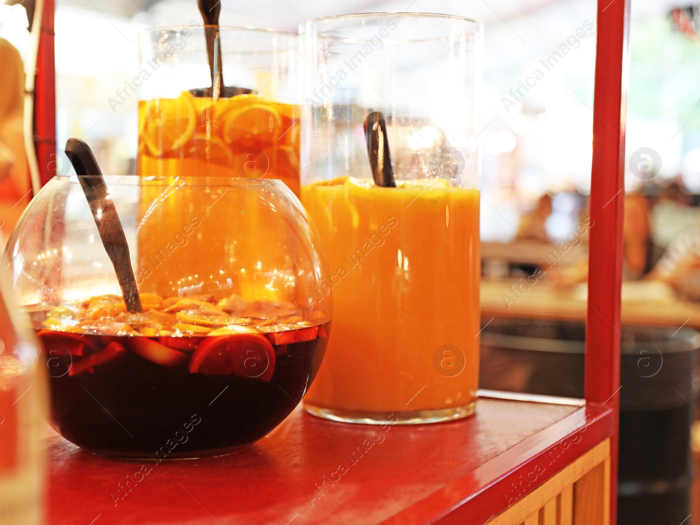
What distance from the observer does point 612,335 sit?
0.68 m

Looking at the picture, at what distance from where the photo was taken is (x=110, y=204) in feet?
1.62

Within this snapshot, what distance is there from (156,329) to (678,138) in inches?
294

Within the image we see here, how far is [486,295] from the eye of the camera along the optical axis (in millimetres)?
3269

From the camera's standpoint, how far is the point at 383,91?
0.65 metres

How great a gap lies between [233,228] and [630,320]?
2.55 meters

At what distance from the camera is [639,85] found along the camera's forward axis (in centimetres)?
755

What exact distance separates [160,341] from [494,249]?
4.41 metres

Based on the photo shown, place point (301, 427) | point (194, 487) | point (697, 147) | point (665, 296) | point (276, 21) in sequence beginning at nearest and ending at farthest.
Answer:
point (194, 487) < point (301, 427) < point (665, 296) < point (276, 21) < point (697, 147)

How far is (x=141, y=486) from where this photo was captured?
0.46 metres

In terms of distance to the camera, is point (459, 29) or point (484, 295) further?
point (484, 295)

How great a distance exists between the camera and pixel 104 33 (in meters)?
5.69

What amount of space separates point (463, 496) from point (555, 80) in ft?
25.9

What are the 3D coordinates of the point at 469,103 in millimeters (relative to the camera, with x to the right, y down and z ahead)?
(105, -141, 675)

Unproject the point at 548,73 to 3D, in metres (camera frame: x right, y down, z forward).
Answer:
(1.97, -1.87, 7.54)

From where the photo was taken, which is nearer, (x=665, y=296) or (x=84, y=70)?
(x=665, y=296)

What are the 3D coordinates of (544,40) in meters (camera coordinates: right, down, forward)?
(1.86, -2.13, 7.30)

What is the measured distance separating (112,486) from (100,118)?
22.0ft

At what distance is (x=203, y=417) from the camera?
1.61 feet

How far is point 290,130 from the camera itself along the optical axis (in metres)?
0.68

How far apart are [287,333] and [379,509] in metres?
0.13

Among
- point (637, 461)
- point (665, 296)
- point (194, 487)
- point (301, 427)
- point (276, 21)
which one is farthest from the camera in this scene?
point (276, 21)

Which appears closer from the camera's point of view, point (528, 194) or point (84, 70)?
point (84, 70)
